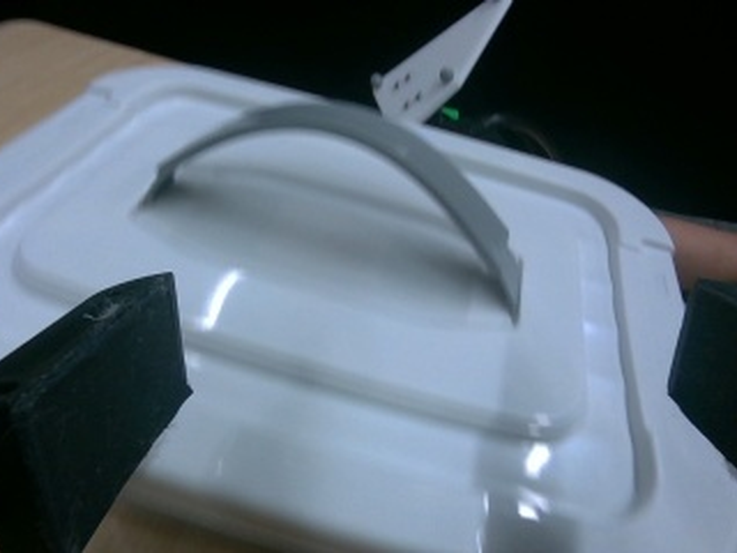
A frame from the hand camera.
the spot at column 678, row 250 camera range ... 12.6 in
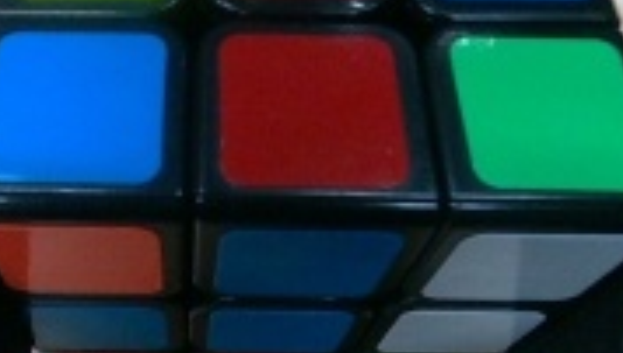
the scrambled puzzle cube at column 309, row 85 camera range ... 2.5 in
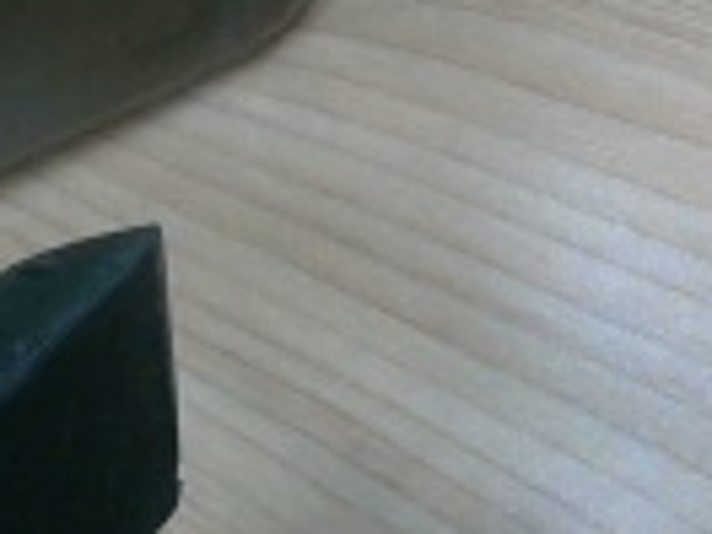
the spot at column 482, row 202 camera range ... 6.4 in
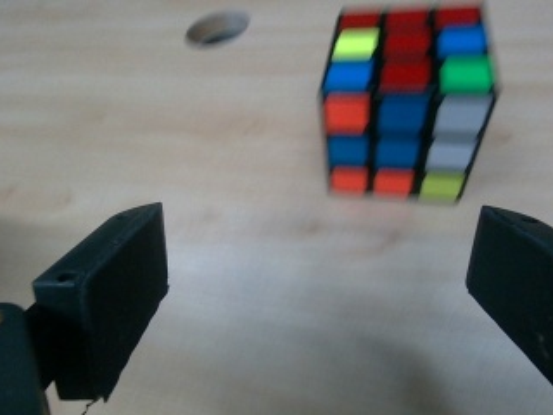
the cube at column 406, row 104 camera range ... 5.0 in
